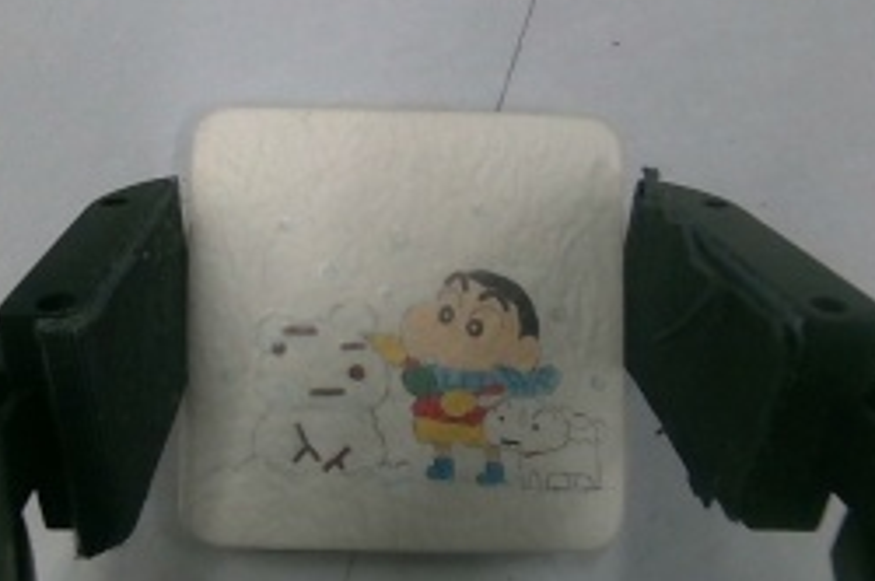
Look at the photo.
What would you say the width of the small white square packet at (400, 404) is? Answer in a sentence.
The estimated width of the small white square packet at (400, 404) is 2.0 in.
